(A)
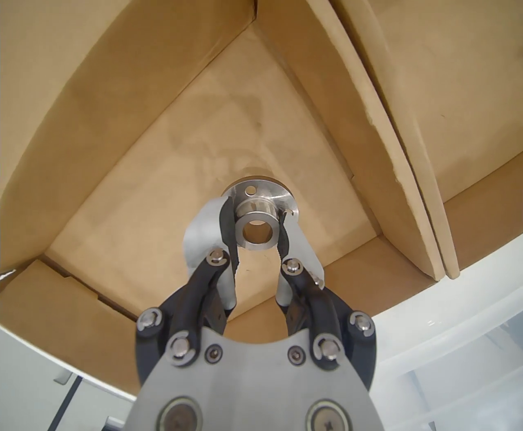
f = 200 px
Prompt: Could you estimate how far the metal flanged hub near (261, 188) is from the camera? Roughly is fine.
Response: The metal flanged hub near (261, 188) sits about 13 centimetres away.

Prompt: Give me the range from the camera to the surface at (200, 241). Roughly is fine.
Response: 10 centimetres.

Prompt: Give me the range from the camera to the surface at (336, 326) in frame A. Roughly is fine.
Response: The camera is 7 centimetres from the surface at (336, 326) in frame A.

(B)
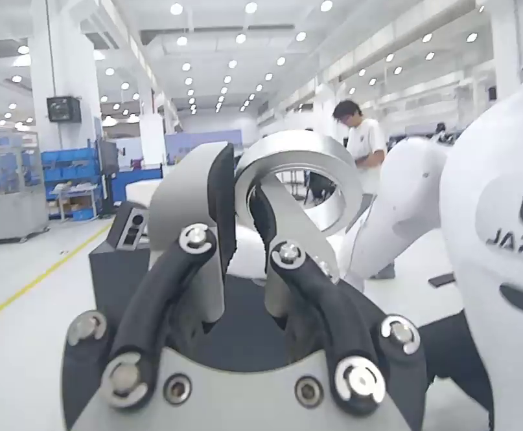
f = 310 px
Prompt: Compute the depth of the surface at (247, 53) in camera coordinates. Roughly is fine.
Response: About 755 centimetres from the camera.

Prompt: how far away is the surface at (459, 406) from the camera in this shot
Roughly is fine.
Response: It's about 148 centimetres away.

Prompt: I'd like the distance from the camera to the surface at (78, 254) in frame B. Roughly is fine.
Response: Roughly 429 centimetres from the viewpoint.

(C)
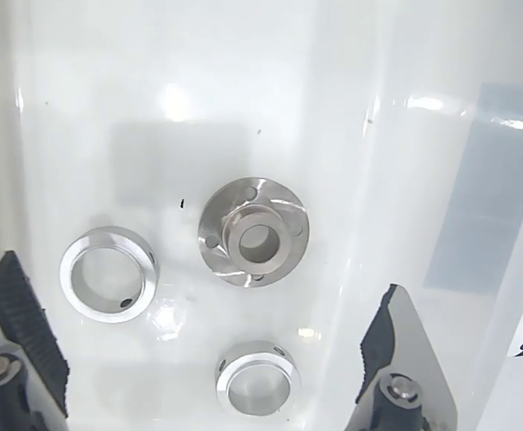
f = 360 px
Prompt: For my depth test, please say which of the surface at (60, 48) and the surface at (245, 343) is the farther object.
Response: That's the surface at (245, 343).

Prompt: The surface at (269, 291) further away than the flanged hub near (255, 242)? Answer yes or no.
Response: Yes.

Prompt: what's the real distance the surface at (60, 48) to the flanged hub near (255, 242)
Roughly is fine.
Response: 13 centimetres or so.

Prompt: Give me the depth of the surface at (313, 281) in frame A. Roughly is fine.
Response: It's about 8 centimetres away.

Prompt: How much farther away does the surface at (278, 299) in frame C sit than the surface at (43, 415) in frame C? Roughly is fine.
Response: 14 centimetres.

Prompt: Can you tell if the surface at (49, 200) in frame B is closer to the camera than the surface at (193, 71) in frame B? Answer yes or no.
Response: Yes.

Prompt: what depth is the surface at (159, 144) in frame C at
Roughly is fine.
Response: It's roughly 17 centimetres from the lens.

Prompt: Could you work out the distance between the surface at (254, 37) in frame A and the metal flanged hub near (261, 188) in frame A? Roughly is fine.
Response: That's roughly 10 centimetres.

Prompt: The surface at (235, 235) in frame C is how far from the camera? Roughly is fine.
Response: 16 centimetres, roughly.

